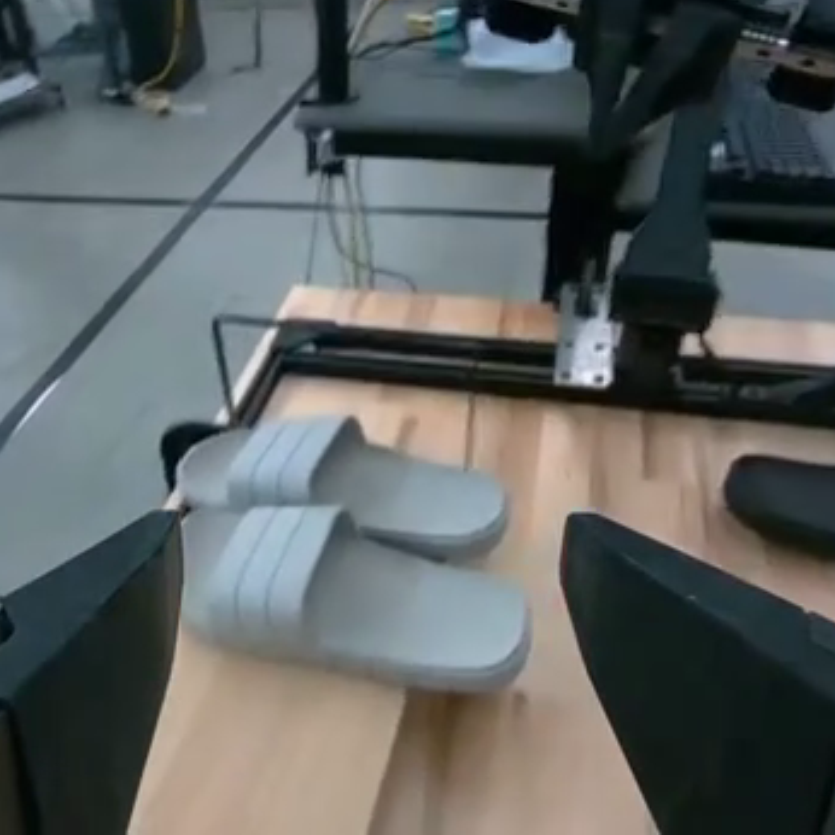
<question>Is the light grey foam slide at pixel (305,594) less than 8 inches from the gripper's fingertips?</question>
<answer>No.</answer>
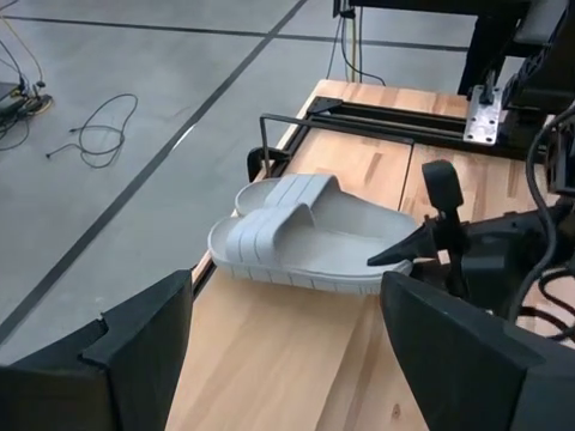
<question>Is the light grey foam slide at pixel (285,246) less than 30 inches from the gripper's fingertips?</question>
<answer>Yes.</answer>
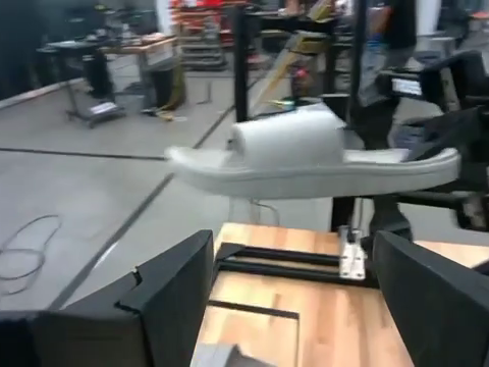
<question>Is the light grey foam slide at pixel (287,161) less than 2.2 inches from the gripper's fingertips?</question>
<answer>No.</answer>
